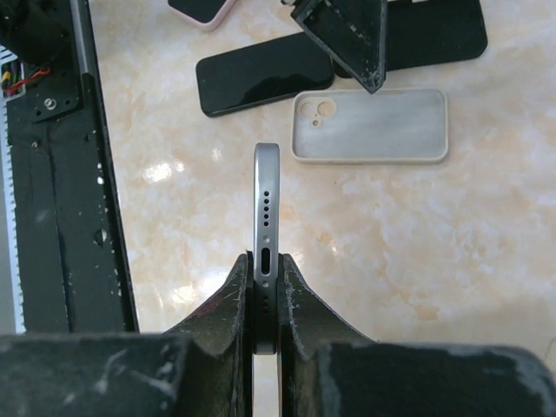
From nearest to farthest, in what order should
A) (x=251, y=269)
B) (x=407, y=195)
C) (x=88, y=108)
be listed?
(x=251, y=269) → (x=407, y=195) → (x=88, y=108)

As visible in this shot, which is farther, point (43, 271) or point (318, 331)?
point (43, 271)

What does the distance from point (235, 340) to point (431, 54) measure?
1.293 feet

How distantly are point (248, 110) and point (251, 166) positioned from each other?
6.4 centimetres

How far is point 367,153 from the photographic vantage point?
1.233 feet

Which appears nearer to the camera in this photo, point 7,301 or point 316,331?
point 316,331

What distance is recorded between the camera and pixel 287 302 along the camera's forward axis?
0.096 metres

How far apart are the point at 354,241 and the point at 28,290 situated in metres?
0.357

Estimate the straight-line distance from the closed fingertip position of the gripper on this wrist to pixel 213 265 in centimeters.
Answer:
24.6

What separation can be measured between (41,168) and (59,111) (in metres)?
0.071

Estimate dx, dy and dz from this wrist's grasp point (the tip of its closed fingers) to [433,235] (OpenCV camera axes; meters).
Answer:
(0.148, 0.004, 0.199)

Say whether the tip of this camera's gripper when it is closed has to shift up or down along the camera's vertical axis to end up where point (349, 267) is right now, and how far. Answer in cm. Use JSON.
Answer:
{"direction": "down", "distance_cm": 3.4}

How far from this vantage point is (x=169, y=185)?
0.412 m

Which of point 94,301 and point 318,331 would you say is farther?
point 94,301

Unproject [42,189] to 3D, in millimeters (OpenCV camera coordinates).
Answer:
(-274, -22, 435)

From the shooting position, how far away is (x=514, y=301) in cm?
32.3

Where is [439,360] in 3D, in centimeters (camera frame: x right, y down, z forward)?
(1.5, 1.4, 3.4)

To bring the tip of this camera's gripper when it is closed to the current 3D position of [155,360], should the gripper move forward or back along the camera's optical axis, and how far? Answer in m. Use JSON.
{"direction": "back", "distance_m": 0.115}

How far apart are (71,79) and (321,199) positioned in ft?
1.109

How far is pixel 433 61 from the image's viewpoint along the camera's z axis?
14.86 inches

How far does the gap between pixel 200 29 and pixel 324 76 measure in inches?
6.61

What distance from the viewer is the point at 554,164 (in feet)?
1.114

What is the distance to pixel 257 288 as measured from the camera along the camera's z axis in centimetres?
10.5

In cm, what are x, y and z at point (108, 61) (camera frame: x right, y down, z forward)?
(-21.0, -18.3, 46.5)

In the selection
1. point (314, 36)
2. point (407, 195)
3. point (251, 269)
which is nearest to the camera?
point (251, 269)

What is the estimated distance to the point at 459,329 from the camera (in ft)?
1.072

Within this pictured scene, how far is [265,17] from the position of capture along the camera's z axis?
0.432 meters
